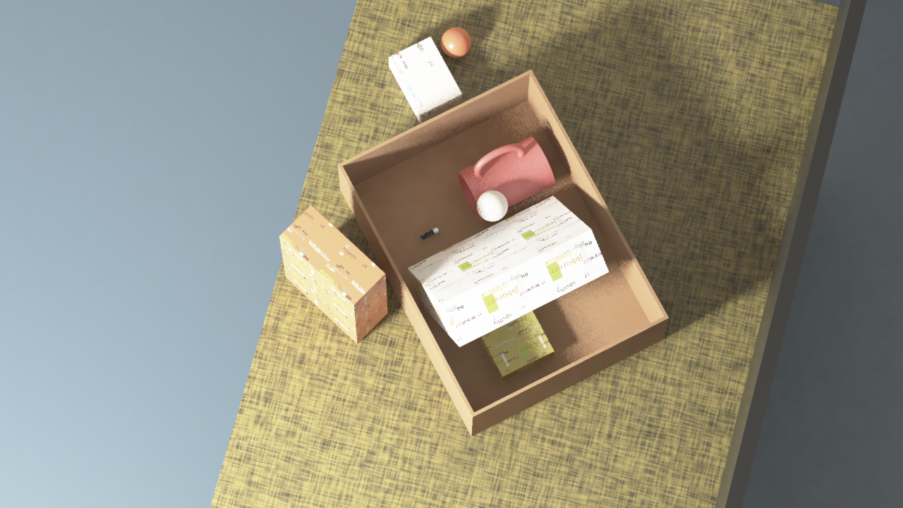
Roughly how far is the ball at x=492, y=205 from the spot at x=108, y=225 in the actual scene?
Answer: I'd say 1.11 metres.
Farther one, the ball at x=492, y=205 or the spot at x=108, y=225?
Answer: The spot at x=108, y=225 is further away.
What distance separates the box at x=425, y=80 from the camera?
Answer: The depth is 4.74 metres.
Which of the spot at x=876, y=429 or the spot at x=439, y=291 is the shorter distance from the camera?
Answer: The spot at x=439, y=291 sits closer.
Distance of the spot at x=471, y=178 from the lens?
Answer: It's roughly 4.66 metres from the lens.
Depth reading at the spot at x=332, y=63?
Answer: Roughly 5.62 metres from the viewpoint.
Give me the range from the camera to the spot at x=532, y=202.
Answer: Looks like 4.73 metres.
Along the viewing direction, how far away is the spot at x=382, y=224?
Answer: Maybe 4.72 metres.
